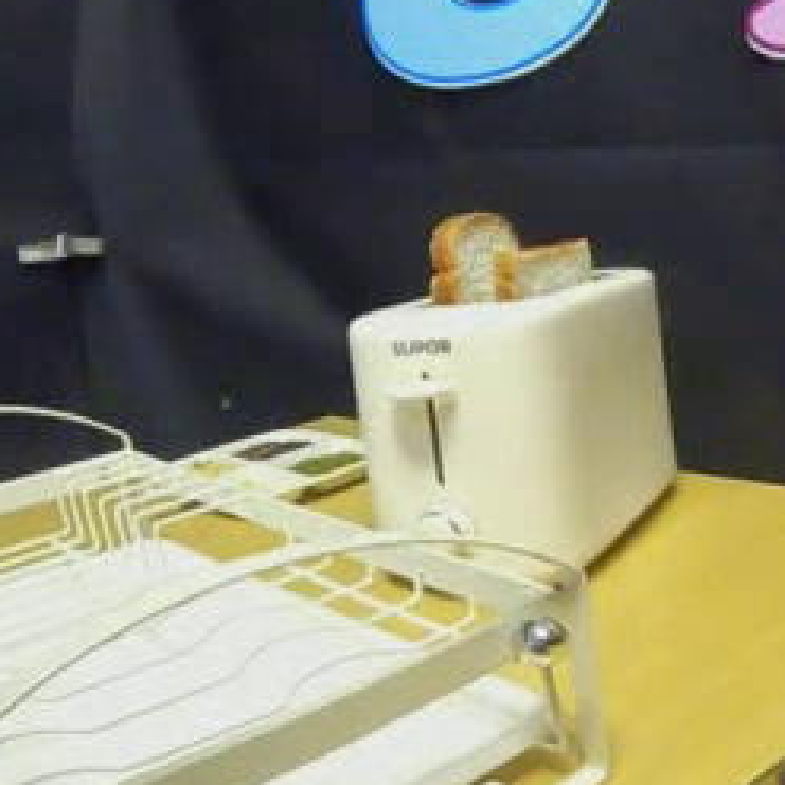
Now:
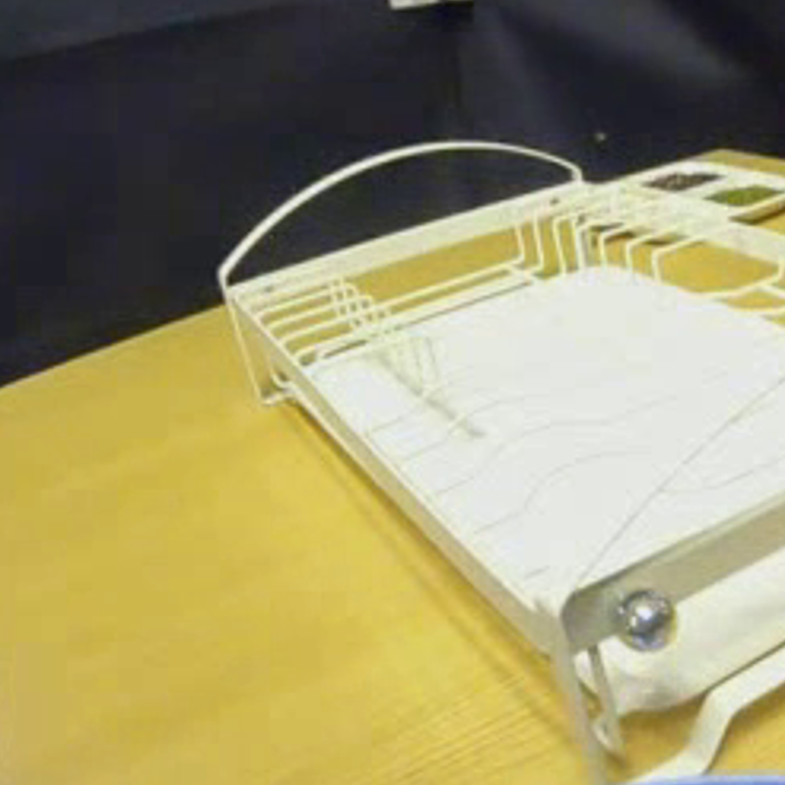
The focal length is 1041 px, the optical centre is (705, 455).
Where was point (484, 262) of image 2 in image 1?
[26, 534]
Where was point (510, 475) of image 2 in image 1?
out of view
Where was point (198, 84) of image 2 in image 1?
out of view
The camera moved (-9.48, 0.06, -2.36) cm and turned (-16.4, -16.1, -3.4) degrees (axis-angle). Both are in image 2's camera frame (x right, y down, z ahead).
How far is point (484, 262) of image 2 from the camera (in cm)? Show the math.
Match in image 1: (26, 534)
Lens distortion: too large to triangulate
Depth ≈ 66.8 cm
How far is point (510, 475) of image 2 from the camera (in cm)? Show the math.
Match in image 1: out of view, so can't triangulate
Depth ≈ 42.9 cm
